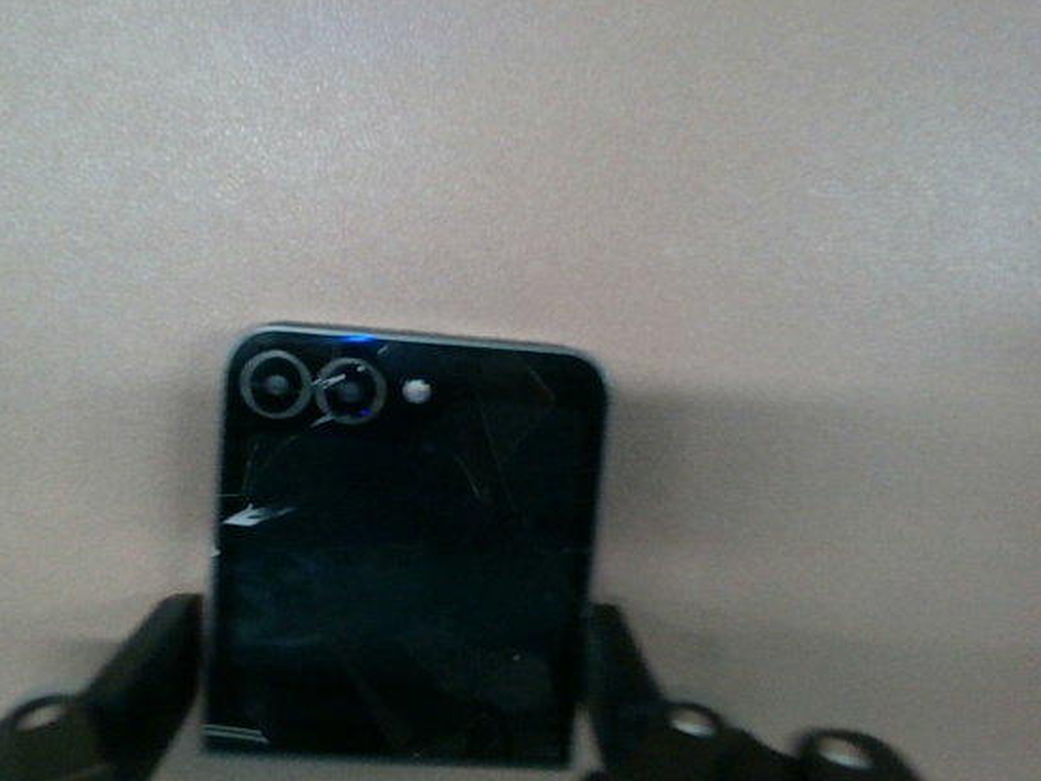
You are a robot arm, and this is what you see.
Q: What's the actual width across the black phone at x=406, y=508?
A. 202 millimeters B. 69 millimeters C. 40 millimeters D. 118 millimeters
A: B.
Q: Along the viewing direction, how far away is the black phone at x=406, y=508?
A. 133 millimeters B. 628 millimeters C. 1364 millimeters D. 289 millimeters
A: A.
